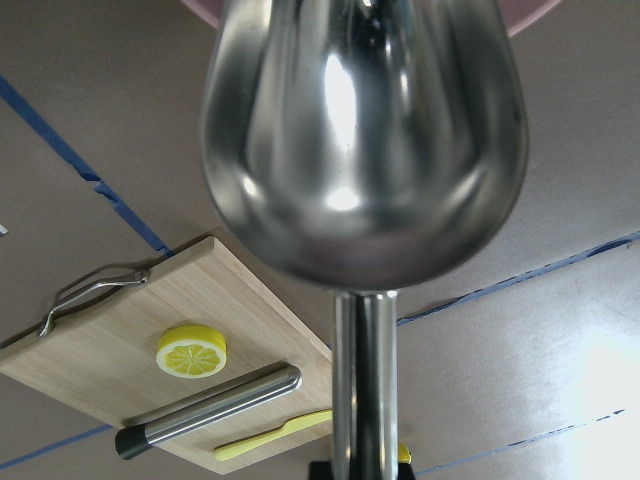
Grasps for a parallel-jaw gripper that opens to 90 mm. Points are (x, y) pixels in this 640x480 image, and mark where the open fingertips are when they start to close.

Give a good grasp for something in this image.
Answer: [[144, 346], [238, 348]]

